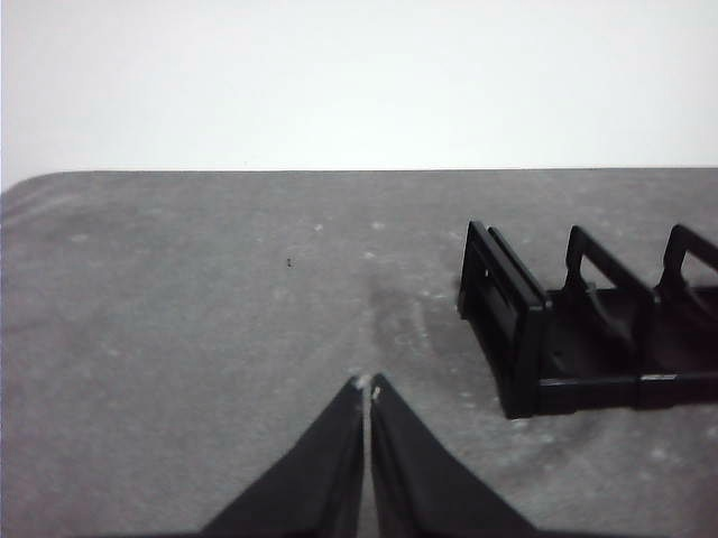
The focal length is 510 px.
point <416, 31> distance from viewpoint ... 64 centimeters
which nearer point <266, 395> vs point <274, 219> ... point <266, 395>
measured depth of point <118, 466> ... 27 centimeters
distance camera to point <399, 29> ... 64 centimeters
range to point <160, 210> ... 58 centimeters
